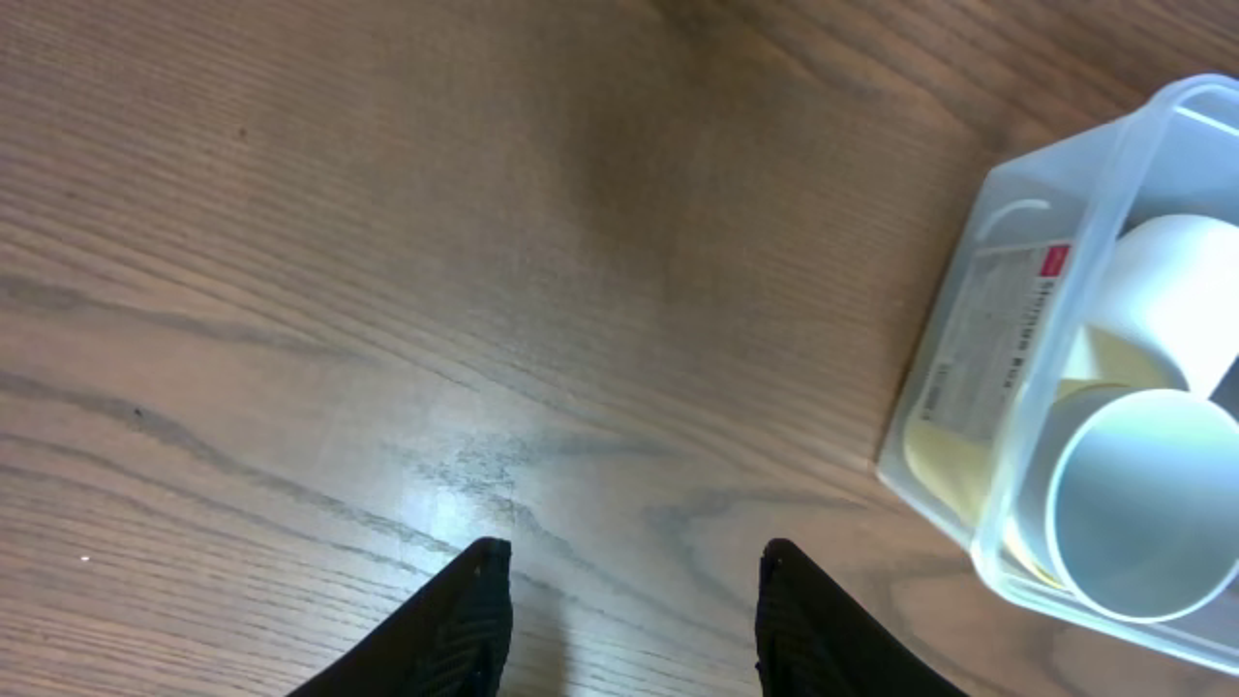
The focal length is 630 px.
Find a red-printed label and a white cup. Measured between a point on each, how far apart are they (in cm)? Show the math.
Red-printed label: at (1056, 254), depth ≈ 21.0 cm
White cup: at (1129, 494), depth ≈ 21.4 cm
Difference in the image plane ≈ 8.7 cm
Depth difference = 21.4 − 21.0 = 0.4 cm
Straight-line distance = √(difference in the image plane² + depth difference²) = √(8.7² + 0.4²) = 8.7 cm
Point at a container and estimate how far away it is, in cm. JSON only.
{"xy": [957, 409], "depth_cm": 24.4}
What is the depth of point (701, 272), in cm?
28.8
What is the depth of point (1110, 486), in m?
0.217
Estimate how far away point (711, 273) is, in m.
0.289
